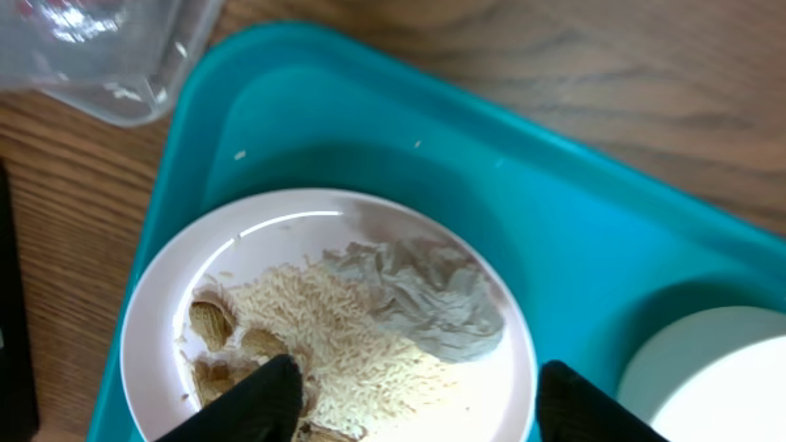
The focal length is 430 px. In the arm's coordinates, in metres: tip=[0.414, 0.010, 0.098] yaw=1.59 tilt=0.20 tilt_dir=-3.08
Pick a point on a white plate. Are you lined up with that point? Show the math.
White plate: at (280, 226)
Spot straight below the gripper: (420, 275)
Error right in the picture ≈ -0.062 m
Error up in the picture ≈ 0.009 m
Picture right, in the arm's axes = (cos(yaw), sin(yaw)) = (cos(1.59), sin(1.59)) = (-0.019, 1.000)
Picture up, in the arm's axes = (-sin(yaw), cos(yaw)) = (-1.000, -0.019)
Move = error right · picture right + error up · picture up = -0.062 · (-0.019, 1.000) + 0.009 · (-1.000, -0.019) = (-0.008, -0.062) m
Goal = tip + move = (0.414, 0.010) + (-0.008, -0.062) = (0.406, -0.052) m
Distance to move = √((-0.008)² + (-0.062)²) = 0.063 m
Lined up (within 0.02 m)? 0.063 ≥ 0.02, so no
